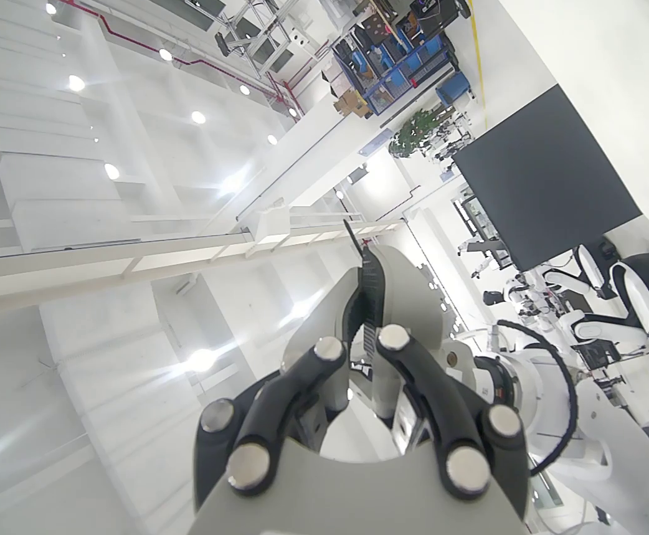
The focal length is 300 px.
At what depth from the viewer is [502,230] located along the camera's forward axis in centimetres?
145.5

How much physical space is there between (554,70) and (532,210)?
1.119m

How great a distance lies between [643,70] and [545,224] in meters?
1.313

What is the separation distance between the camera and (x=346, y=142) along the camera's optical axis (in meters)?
6.199

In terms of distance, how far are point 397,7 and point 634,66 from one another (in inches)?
167.87

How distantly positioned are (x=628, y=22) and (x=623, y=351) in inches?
175.56

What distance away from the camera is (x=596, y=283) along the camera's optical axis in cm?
266.8

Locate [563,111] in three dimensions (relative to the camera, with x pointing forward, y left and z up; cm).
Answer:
(120.5, -108.4, 71.2)

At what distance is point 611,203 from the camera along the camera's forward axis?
118.1 centimetres

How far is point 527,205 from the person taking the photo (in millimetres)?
1372

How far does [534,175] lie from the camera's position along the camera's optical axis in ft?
4.362

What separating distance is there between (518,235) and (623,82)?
4.199 ft

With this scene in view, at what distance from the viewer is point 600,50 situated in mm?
310

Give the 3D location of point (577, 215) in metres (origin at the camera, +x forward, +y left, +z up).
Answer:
(1.267, -1.185, 0.245)

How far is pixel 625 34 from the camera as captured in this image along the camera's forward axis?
0.842ft

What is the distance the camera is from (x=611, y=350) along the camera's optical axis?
311.6 centimetres

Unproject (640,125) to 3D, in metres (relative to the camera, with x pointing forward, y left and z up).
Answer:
(0.322, -0.405, 0.183)
